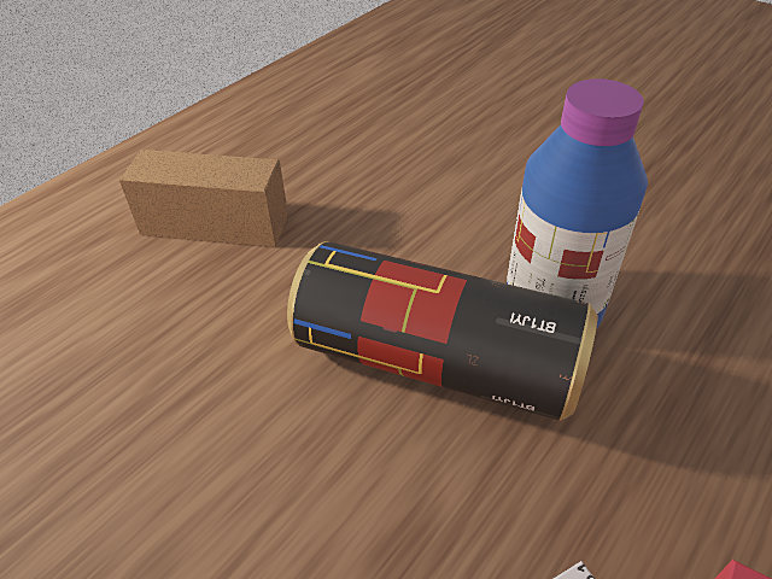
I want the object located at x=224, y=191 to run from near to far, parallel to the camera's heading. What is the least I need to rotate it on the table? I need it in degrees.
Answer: 80 degrees
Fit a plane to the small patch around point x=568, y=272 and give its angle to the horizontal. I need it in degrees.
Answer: 90 degrees
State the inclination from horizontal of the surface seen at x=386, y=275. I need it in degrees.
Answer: 3 degrees
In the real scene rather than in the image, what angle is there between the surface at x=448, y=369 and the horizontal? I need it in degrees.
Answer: 81 degrees
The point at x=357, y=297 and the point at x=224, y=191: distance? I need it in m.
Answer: 0.118 metres
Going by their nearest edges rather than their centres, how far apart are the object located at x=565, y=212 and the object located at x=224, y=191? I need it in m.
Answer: 0.135 metres
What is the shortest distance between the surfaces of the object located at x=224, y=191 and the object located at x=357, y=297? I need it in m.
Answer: 0.054 metres
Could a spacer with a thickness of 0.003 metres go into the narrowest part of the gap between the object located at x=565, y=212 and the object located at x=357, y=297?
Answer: Yes
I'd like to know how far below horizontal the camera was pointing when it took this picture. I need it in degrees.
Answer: 46 degrees
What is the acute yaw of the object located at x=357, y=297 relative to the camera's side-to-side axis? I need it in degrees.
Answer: 20 degrees
